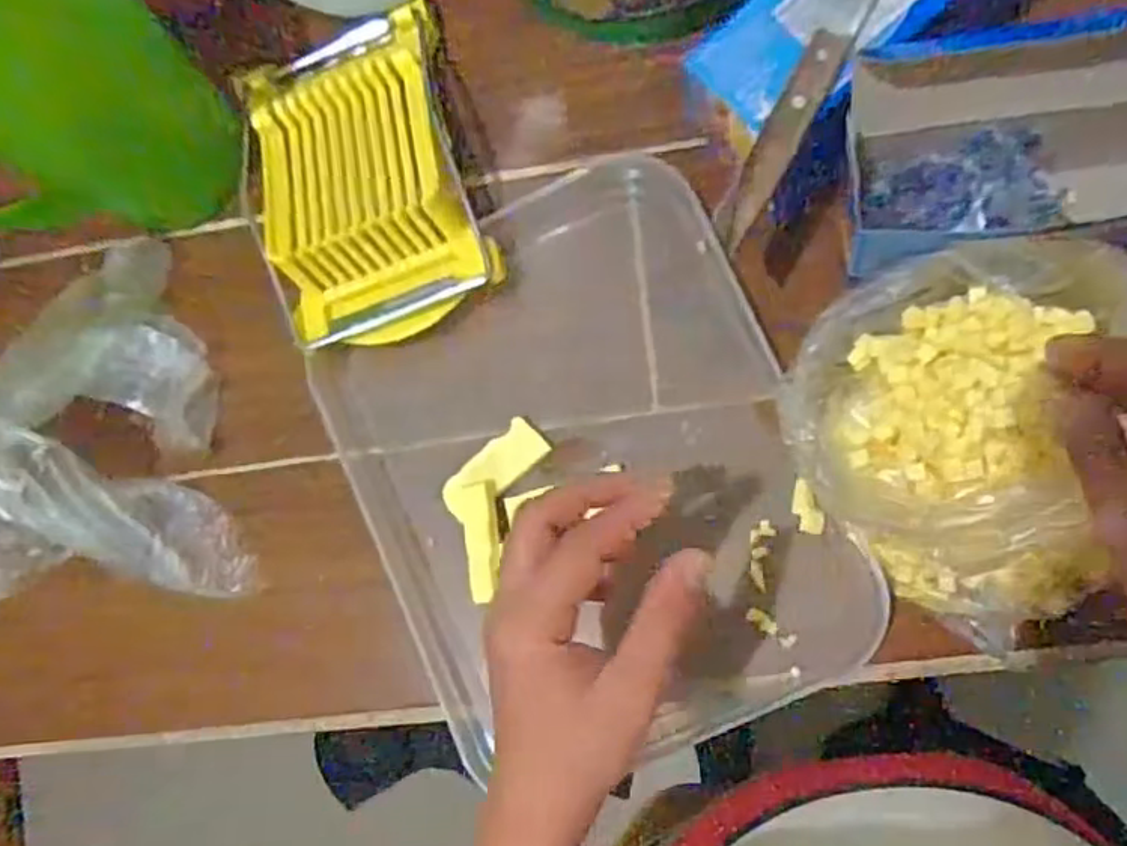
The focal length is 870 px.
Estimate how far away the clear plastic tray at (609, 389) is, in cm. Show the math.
Edges: (488, 217), (721, 734)
Physical span: about 31.3 cm
Span in the image = sqrt((721 - 488)^2 + (734 - 217)^2) = 567 px
Distance from the camera = focal length * physical span / span in the image = 870 * 31.3 / 567 = 48.0 cm
